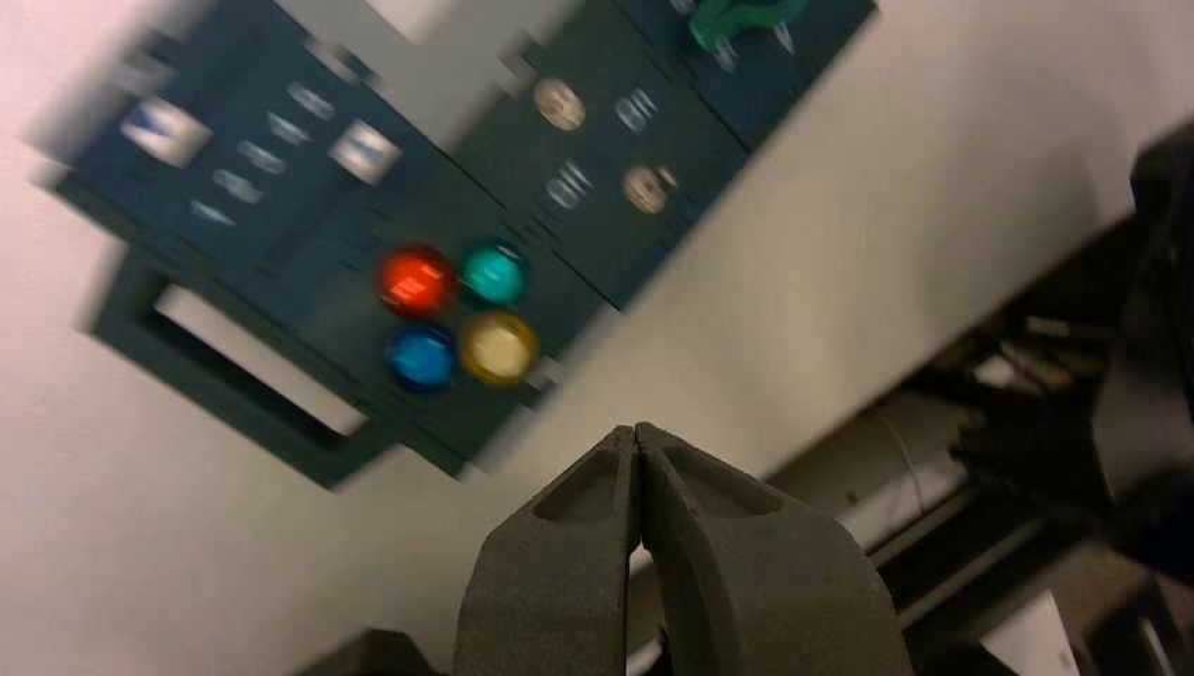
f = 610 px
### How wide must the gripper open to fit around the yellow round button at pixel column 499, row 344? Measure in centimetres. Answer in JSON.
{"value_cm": 3.4}

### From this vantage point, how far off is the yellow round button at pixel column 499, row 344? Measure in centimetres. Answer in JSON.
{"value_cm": 27.2}

